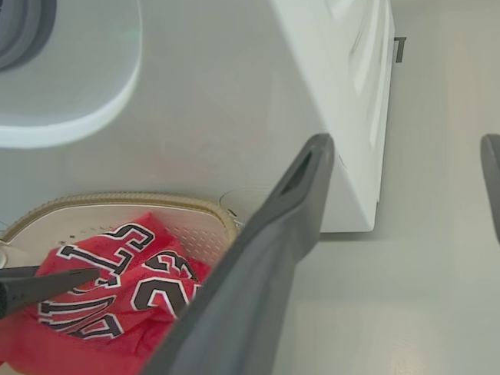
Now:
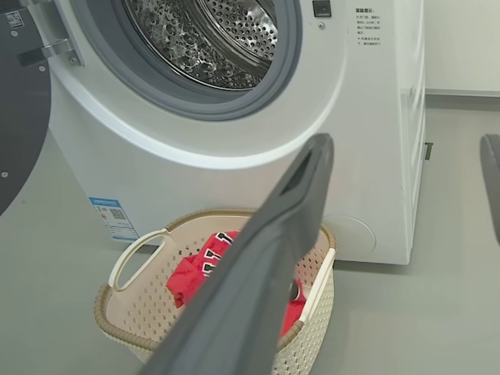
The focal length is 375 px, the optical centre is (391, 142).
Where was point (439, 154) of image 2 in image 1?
[412, 54]
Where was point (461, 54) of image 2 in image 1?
out of view
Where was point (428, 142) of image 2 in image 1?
[398, 37]
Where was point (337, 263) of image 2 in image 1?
hidden
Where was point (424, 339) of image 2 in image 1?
[397, 341]
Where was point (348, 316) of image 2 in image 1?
[293, 315]
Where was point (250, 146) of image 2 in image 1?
[64, 108]
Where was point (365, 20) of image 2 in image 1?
out of view
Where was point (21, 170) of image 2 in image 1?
out of view
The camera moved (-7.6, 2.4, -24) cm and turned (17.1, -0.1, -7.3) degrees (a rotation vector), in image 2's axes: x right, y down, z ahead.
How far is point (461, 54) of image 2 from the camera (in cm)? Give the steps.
In image 1: out of view, so can't triangulate
Estimated depth: about 107.1 cm
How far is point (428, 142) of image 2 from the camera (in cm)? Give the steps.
In image 1: (398, 37)
Lens distortion: small
Without the rotation = (398, 37) rotated by (-17.1, 0.1, 7.3) degrees = (404, 153)
Parallax in x = 404 - 428 = -24 px
Pixels from centre = 404 - 391 = 13 px
Depth = (focal length * move right - pixels from centre * move ahead) / parallax = (375 * (-7.6) - 13 * (-24)) / (-24) = (-2850 - (-312)) / (-24) = -2538 / (-24) = 105.8 cm
